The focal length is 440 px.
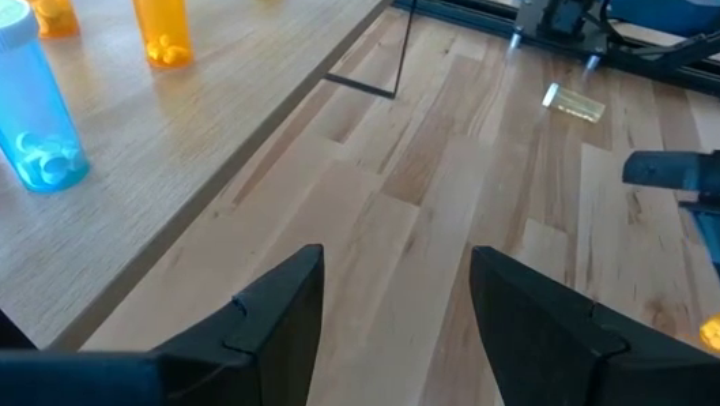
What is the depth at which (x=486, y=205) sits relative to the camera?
0.393 metres

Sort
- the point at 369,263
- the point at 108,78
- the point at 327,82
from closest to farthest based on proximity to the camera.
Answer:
the point at 108,78 < the point at 369,263 < the point at 327,82

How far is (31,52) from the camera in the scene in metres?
0.134

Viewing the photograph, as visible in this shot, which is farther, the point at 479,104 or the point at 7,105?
the point at 479,104

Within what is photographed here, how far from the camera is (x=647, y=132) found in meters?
0.501

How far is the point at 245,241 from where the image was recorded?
339 millimetres

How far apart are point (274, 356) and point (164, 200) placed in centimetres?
12.1

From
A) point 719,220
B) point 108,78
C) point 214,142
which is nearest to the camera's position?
point 214,142

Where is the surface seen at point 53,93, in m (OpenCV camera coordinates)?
(-0.104, -0.037, 0.149)

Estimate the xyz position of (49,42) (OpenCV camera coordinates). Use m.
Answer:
(-0.165, -0.085, 0.231)

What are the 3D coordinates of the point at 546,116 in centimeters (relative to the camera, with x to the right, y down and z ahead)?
(21.5, -10.0, 50.1)

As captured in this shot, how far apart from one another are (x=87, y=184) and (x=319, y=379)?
0.177 metres

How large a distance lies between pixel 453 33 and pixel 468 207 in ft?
1.134

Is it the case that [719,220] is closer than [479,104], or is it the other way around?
[719,220]

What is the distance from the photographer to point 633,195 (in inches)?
16.65

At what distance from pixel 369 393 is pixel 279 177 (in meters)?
0.196

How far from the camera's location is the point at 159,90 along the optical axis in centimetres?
21.2

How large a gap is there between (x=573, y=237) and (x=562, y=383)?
13.54 inches

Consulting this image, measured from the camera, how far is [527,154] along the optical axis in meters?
0.449

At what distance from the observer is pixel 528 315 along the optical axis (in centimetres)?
7.8

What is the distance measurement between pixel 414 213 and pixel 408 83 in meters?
0.206

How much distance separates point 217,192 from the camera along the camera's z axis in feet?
0.600

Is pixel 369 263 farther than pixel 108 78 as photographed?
Yes
